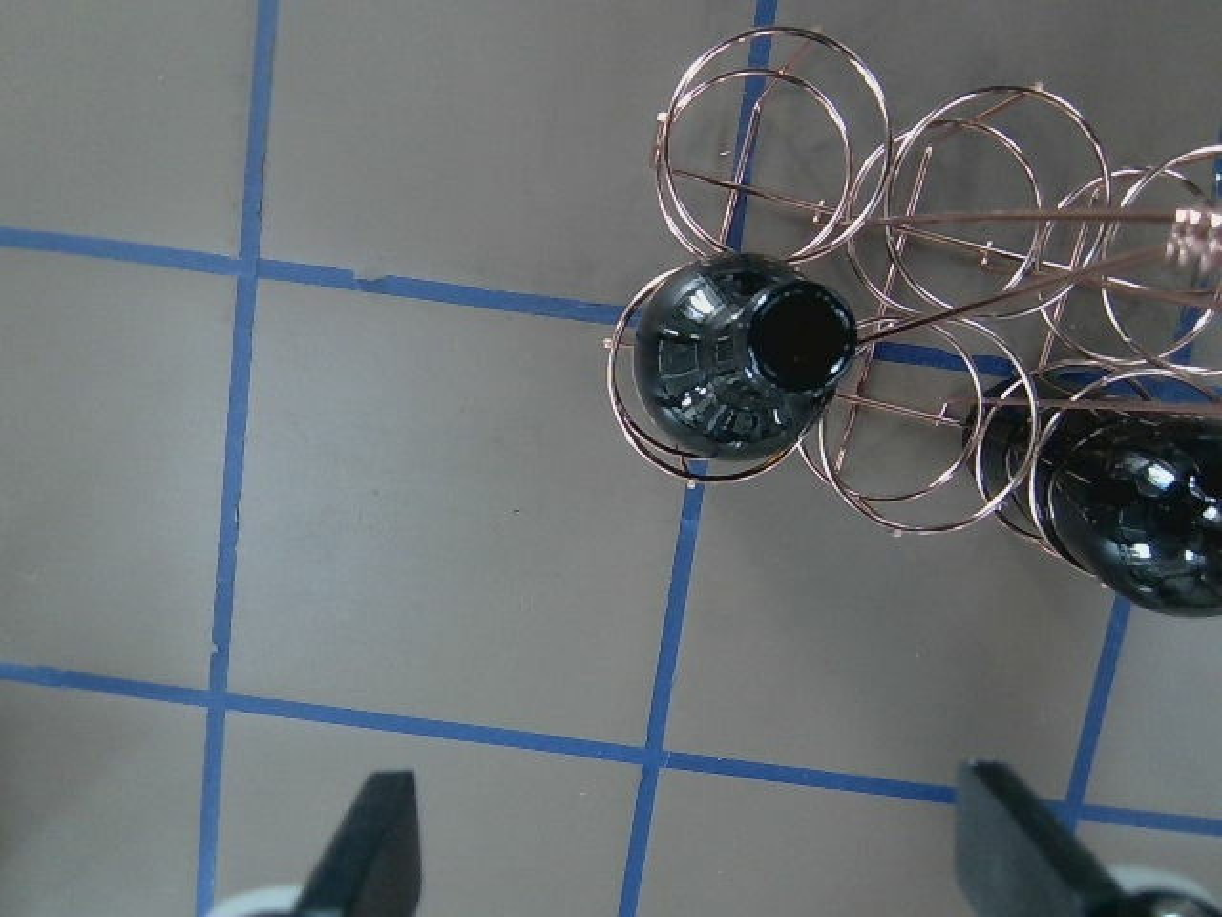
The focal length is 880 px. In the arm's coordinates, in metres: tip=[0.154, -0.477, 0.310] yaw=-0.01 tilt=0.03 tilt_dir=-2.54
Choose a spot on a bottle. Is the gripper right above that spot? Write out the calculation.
Bottle: at (745, 342)
Where the gripper would land: (652, 504)
Offset right in the picture ≈ 0.017 m
Offset up in the picture ≈ 0.080 m
Picture right, in the arm's axes = (cos(yaw), sin(yaw)) = (cos(-0.01), sin(-0.01)) = (1.000, -0.010)
Picture up, in the arm's axes = (-sin(yaw), cos(yaw)) = (0.010, 1.000)
Move = offset right × picture right + offset up × picture up = 0.017 × (1.000, -0.010) + 0.080 × (0.010, 1.000) = (0.018, 0.080) m
Goal = tip + move = (0.154, -0.477) + (0.018, 0.080) = (0.172, -0.397) m
Distance to move = √(0.018² + 0.080²) = 0.082 m
Lined up (within 0.02 m)? 0.082 ≥ 0.02, so no
